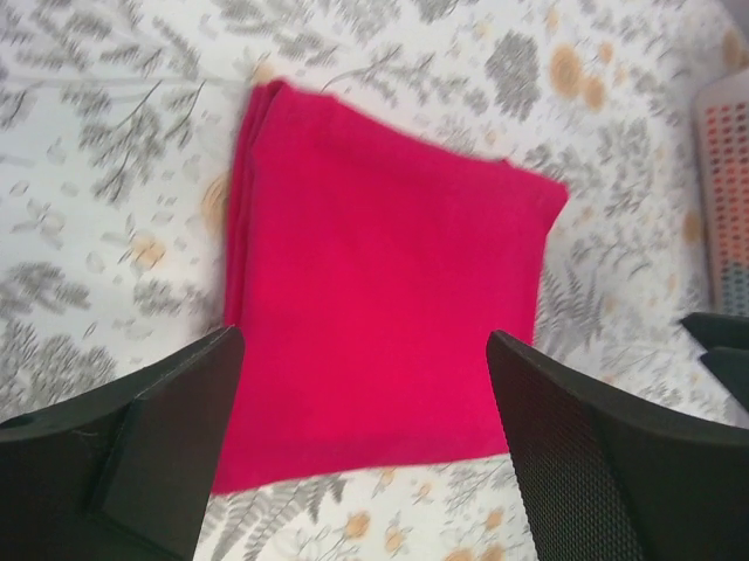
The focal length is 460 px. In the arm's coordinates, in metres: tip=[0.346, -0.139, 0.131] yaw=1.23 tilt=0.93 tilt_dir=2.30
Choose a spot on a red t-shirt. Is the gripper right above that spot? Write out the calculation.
Red t-shirt: at (386, 281)
Going straight down, the gripper lands at: (263, 305)
Error right in the picture ~ 0.079 m
Error up in the picture ~ 0.008 m
Picture right, in the arm's axes = (cos(yaw), sin(yaw)) = (cos(1.23), sin(1.23)) = (0.334, 0.942)
Picture up, in the arm's axes = (-sin(yaw), cos(yaw)) = (-0.942, 0.334)
Move = error right * picture right + error up * picture up = 0.079 * (0.334, 0.942) + 0.008 * (-0.942, 0.334) = (0.019, 0.077) m
New position = tip + move = (0.346, -0.139) + (0.019, 0.077) = (0.365, -0.062) m
Length of the move = sqrt(0.019**2 + 0.077**2) = 0.079 m
Lined up (within 0.02 m)? 0.079 >= 0.02, so no
